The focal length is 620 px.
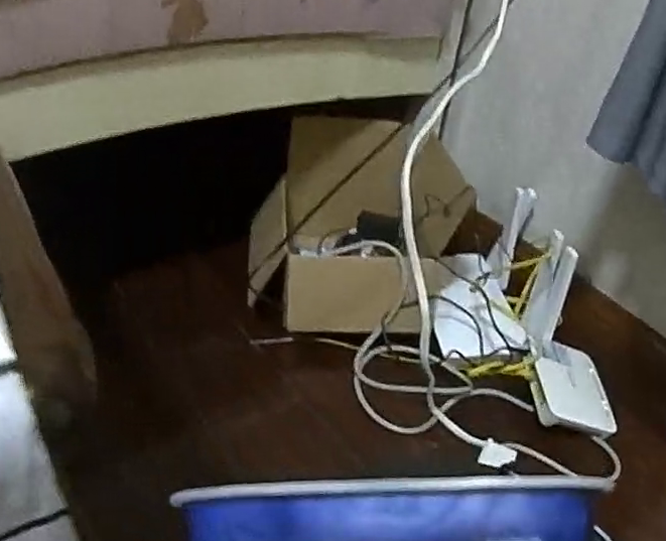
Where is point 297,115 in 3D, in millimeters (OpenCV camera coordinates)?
(-58, -247, 955)

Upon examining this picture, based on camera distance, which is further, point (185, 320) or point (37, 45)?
point (185, 320)

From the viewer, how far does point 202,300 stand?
86.5 cm

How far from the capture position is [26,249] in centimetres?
14.6

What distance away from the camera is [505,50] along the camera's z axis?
90.0 centimetres

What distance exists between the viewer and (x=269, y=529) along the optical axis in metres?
0.09

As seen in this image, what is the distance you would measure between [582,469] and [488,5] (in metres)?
0.71

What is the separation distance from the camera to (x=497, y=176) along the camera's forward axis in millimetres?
976

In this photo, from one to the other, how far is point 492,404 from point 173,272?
50.8cm

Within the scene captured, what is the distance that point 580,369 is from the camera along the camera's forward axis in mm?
751

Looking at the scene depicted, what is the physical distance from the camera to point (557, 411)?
669 mm

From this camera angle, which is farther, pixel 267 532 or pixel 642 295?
pixel 642 295

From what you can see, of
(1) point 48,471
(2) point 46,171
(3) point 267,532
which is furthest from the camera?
(2) point 46,171

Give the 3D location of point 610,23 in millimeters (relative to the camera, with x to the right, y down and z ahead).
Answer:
(361, -357, 739)

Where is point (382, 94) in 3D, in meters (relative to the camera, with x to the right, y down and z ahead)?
(0.071, -0.274, 0.925)

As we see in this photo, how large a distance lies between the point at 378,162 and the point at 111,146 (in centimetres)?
43.4

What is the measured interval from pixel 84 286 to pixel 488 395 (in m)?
0.60

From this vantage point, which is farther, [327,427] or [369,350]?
[369,350]

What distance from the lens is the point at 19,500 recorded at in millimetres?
110

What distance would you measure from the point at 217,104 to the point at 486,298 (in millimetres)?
460

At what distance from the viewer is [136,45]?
25.82 inches

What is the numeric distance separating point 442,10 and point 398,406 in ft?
1.97

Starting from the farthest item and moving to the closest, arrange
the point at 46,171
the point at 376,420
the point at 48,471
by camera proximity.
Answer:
the point at 46,171 → the point at 376,420 → the point at 48,471
